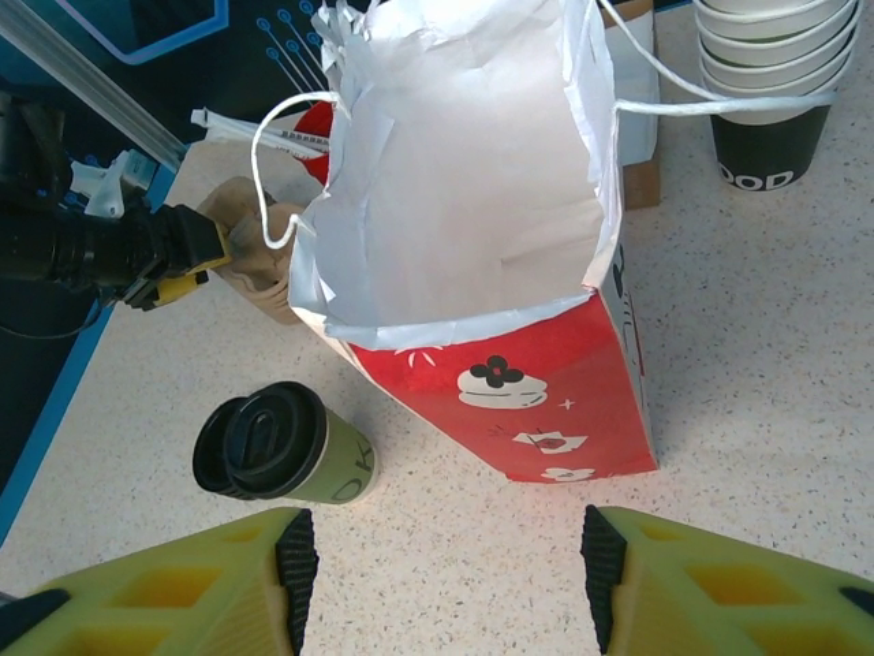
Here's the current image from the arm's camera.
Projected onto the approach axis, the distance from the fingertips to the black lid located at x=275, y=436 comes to 9.6 in.
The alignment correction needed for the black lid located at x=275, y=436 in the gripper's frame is 4.7 in to the left and 6.5 in down.
